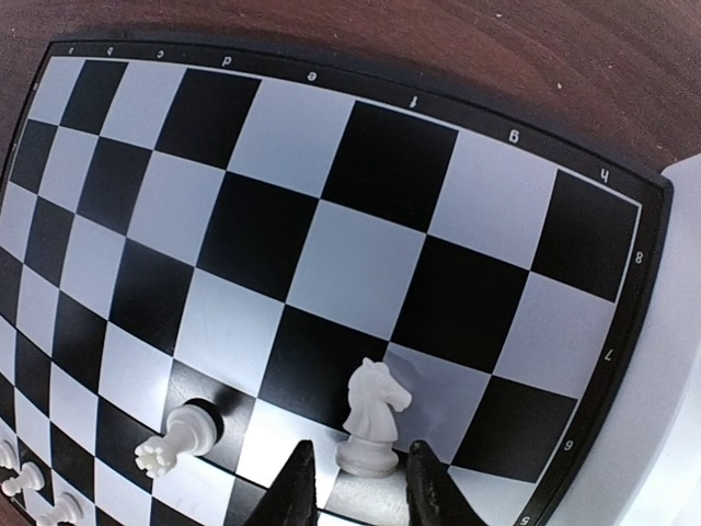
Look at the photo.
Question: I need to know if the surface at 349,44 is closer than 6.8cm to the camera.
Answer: nope

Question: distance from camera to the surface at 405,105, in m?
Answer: 0.101m, roughly.

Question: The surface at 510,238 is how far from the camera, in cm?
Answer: 9.8cm from the camera.

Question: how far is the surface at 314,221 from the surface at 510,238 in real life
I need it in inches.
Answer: My estimate is 2.2in.

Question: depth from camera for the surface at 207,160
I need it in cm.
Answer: 10.8cm, roughly.

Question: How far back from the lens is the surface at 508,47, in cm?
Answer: Estimated at 11.3cm.

